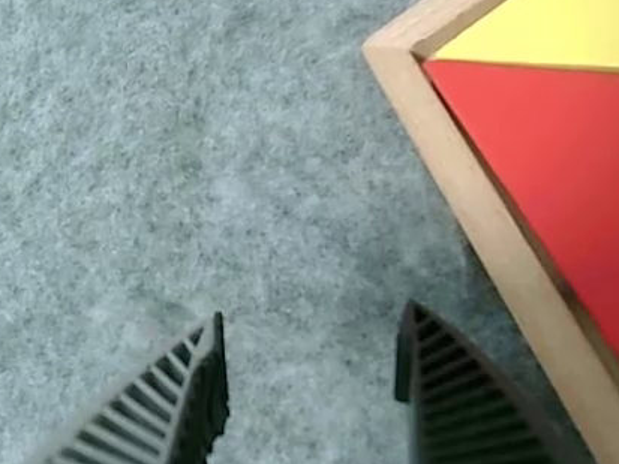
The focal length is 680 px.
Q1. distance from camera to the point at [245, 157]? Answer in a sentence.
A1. From where the picture was taken, the point at [245, 157] is about 7.5 in away.

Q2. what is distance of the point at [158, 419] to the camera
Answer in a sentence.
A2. The camera depth at the point at [158, 419] is 3.9 in.

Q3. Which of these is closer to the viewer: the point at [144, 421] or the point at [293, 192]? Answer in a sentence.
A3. Comparing how far the point at [144, 421] and the point at [293, 192] are from the camera, the nearer is the point at [144, 421].

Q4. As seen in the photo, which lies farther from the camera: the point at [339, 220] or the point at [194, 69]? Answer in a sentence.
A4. When the point at [339, 220] and the point at [194, 69] are compared by camera distance, the farther is the point at [194, 69].

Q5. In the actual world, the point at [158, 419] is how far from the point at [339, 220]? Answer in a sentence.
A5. Taking depth into account, the point at [158, 419] and the point at [339, 220] are 3.4 in apart.

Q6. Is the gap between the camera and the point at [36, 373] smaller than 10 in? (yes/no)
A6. yes

